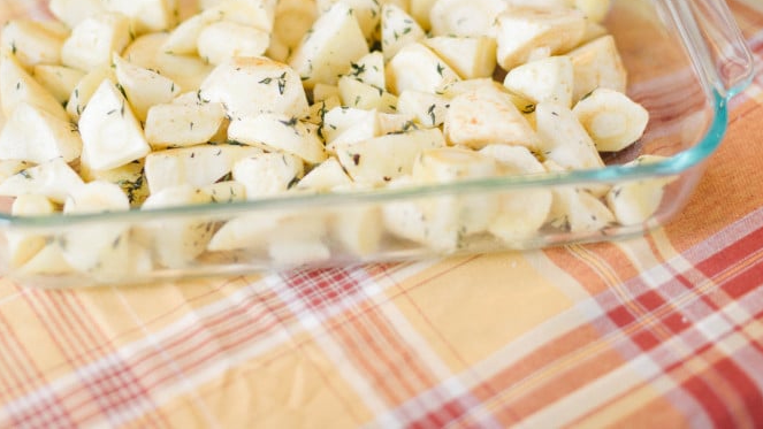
Input: how long the diced parsnip piece at <267, 232> is?
Output: 1.6 in
Input: Looking at this photo, what's the depth of the diced parsnip piece at <267, 232>?
Output: 25.3 in
